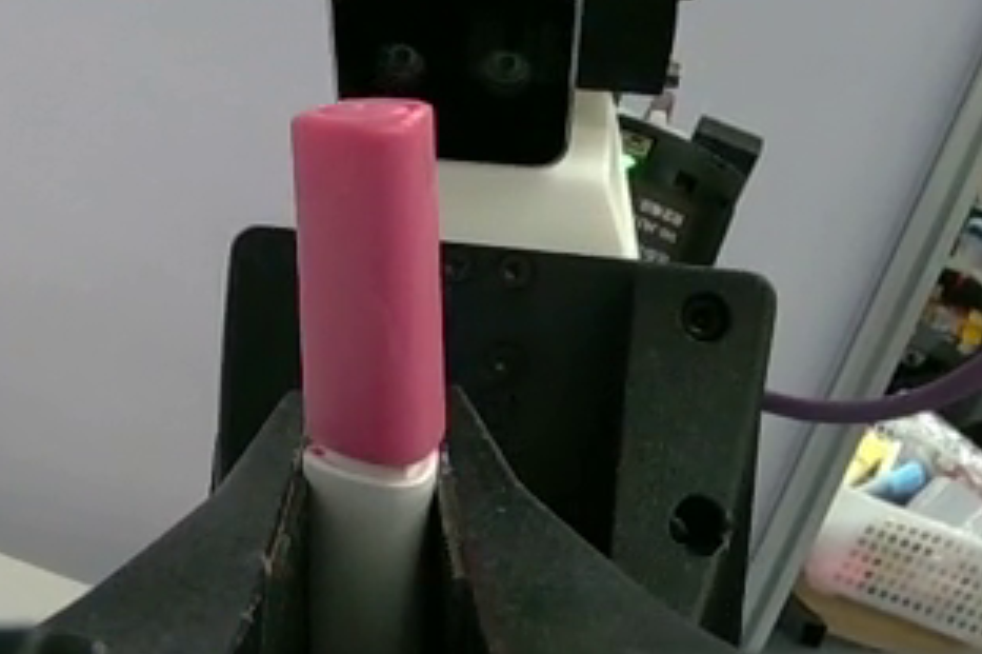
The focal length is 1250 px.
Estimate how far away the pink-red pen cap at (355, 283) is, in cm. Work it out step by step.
True size ≈ 1.3 cm
Opposite edges: (302, 286), (440, 279)
Apparent size = √((440 − 302)² + (286 − 279)²) = 138 px
Depth = focal length × true size ÷ apparent size = 1250 × 1.3 ÷ 138 = 11.8 cm
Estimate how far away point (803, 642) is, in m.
1.04
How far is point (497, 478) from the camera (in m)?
0.11
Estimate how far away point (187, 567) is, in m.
0.09
